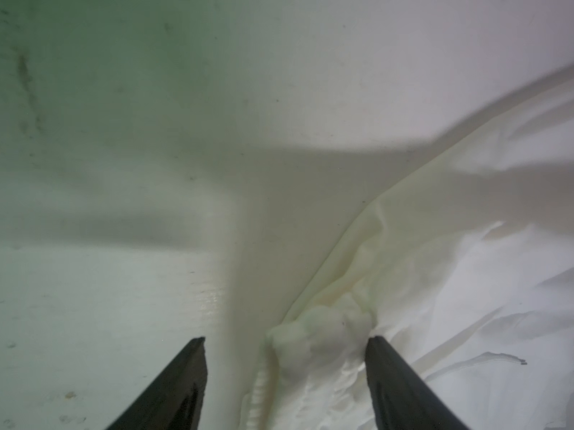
Tell me which of pixel (417, 96) and pixel (563, 369) sits nearer to the lens. Tell me briefly. -> Going with pixel (417, 96).
If you measured from the camera, would pixel (269, 53) or pixel (141, 380) be closer? Answer in a sentence. -> Pixel (269, 53) is nearer.
What is the Euclidean distance between pixel (141, 380) and pixel (417, 96)? No need to be exact. Tell me briefly. -> Estimated: 21 cm.
Please give distance of pixel (185, 202) from pixel (11, 348). No need to be exact. Answer in a sentence. -> I get 10 cm.
Using depth, how far is pixel (563, 369) from pixel (269, 53)? No need to be exact. Answer in a sentence. -> That's roughly 45 cm.
